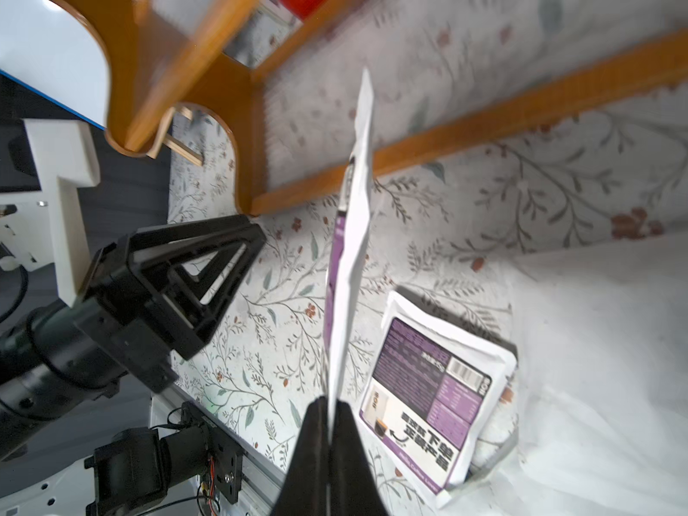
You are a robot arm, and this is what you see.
Q1. Can you tell how far point (214,463) is from the camera?
(1) 0.644 m
(2) 0.280 m
(3) 0.425 m
(4) 0.978 m
A1. 3

Q2. I need to know which is nearer the camera, point (220,353) or point (668,237).
(1) point (220,353)
(2) point (668,237)
A2. 2

Q3. please estimate depth for point (262,75)
(1) 0.090 m
(2) 0.185 m
(3) 0.044 m
(4) 0.377 m
A3. 4

Q4. Checking: how far is point (591,427) from my camera right now?
(1) 0.034 m
(2) 0.151 m
(3) 0.072 m
A4. 2

Q5. Point (214,463) is how far from point (262,75)?
(1) 2.185 m
(2) 0.520 m
(3) 1.066 m
(4) 0.254 m
A5. 2

Q6. Is point (380,25) more remote from the camera than point (658,83)?
(1) No
(2) Yes
A6. 2

